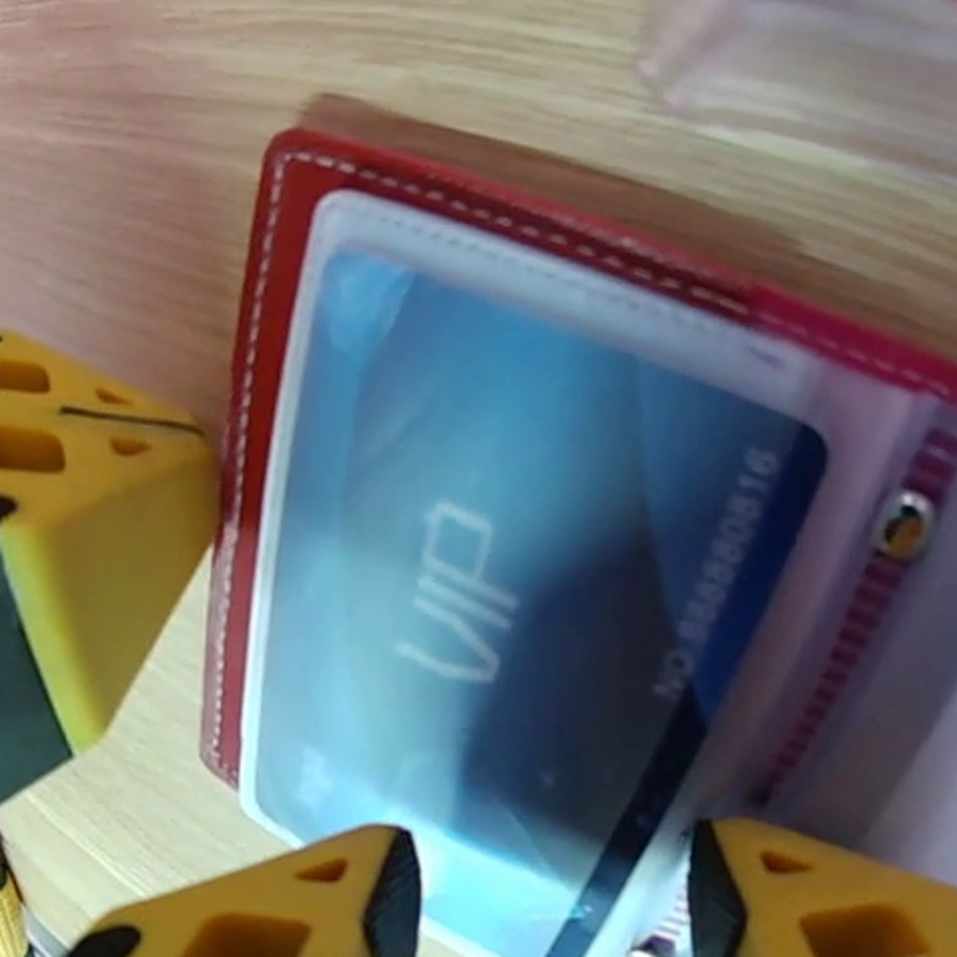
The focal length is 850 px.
which way vertically in the image should the gripper go to back away from the wallet, down or up?
a) down
b) up
Answer:
a) down
what's the camera-frame offset from the wallet seen at <612, 548> to the blue VIP credit card seen at <540, 526> (left/right, up/down, forward/back)?
Answer:
left by 0.3 inches, then up by 0.1 inches, then forward by 0.1 inches
